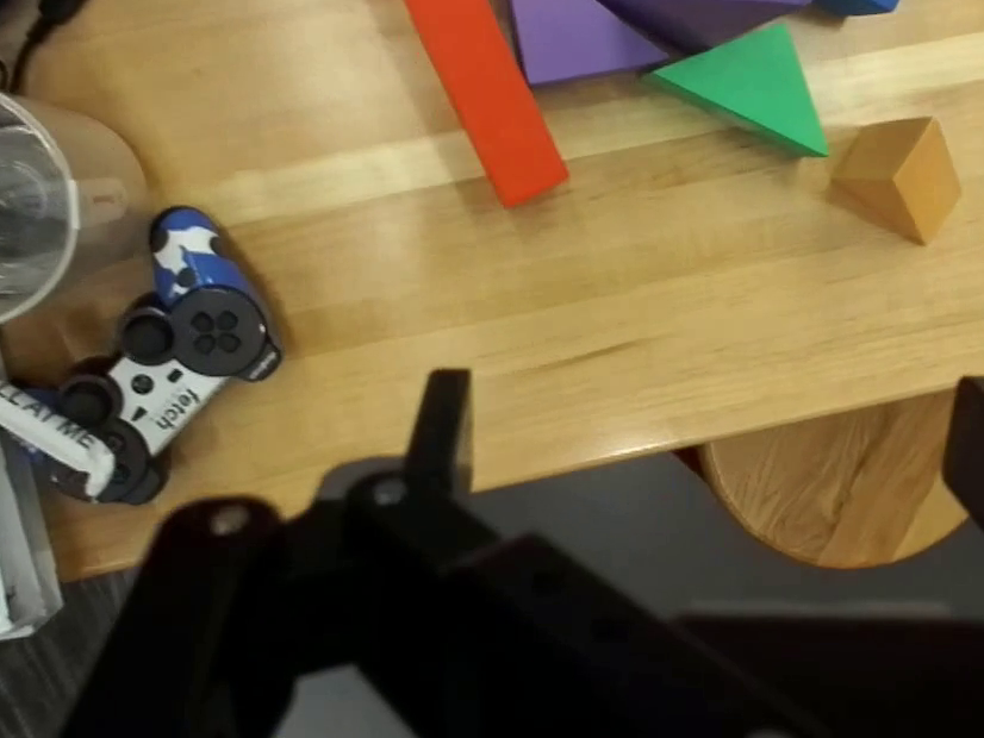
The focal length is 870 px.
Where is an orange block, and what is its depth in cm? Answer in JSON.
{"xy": [903, 179], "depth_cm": 43.2}
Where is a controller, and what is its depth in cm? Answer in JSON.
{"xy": [161, 387], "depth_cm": 43.5}
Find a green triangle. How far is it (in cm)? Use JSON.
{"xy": [759, 87], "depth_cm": 44.8}
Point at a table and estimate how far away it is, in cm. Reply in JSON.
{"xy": [623, 296], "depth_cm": 49.7}
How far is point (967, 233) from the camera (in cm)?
51.6
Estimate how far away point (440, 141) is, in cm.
46.9
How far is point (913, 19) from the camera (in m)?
0.490
